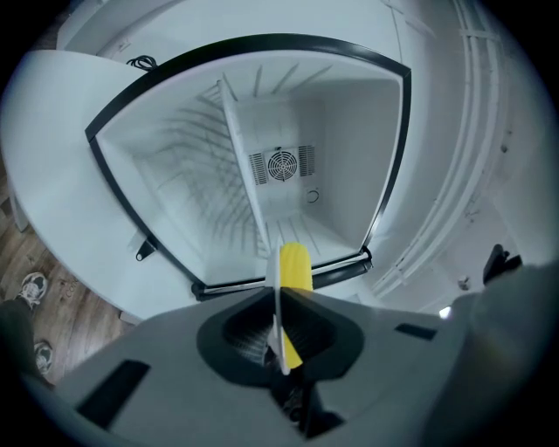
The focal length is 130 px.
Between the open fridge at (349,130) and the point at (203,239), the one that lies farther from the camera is the point at (203,239).
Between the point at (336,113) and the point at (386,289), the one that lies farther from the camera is the point at (386,289).
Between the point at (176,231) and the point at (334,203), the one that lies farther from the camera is the point at (334,203).
